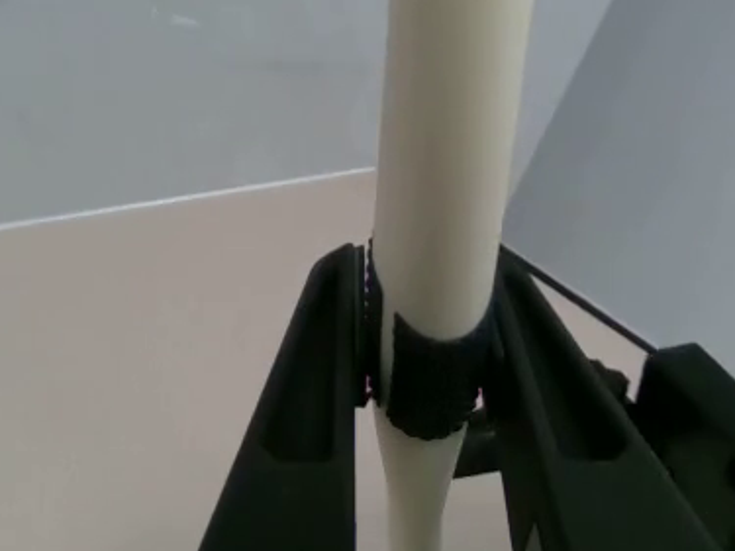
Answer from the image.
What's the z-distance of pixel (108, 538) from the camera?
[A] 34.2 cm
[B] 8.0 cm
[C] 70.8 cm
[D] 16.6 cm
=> A
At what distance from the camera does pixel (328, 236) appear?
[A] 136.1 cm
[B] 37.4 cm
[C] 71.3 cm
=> C
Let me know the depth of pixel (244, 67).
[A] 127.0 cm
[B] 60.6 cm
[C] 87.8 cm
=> B
